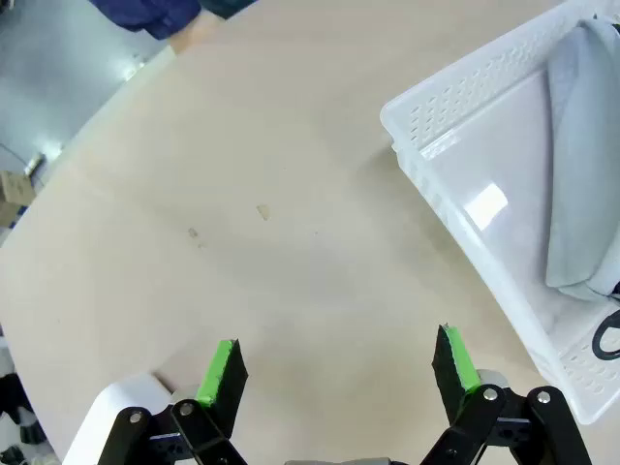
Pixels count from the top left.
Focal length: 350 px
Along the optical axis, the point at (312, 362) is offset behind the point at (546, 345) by 3.6in.
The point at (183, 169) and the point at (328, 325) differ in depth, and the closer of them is the point at (328, 325).
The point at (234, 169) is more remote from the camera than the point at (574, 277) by 3.4in.
